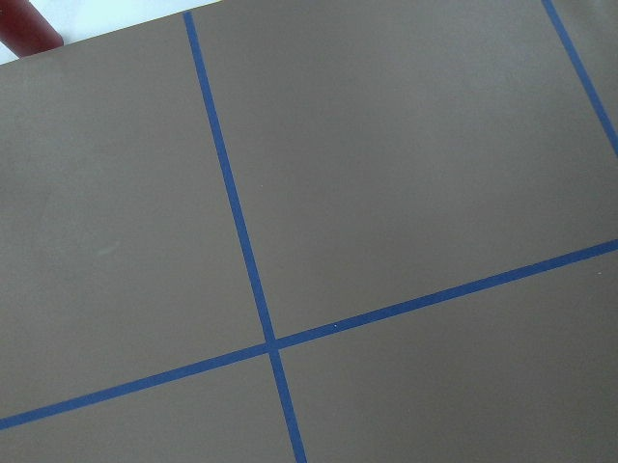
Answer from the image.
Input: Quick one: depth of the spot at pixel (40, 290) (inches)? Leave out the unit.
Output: 18.3
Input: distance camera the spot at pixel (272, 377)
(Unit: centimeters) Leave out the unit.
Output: 43.7
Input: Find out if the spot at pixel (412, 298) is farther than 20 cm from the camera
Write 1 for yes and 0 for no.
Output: 1
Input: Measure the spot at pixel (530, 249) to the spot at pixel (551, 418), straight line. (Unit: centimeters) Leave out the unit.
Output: 16.0
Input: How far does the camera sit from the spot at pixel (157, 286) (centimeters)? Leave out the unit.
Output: 46.0
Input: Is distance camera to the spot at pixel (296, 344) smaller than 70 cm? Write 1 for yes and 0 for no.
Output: 1
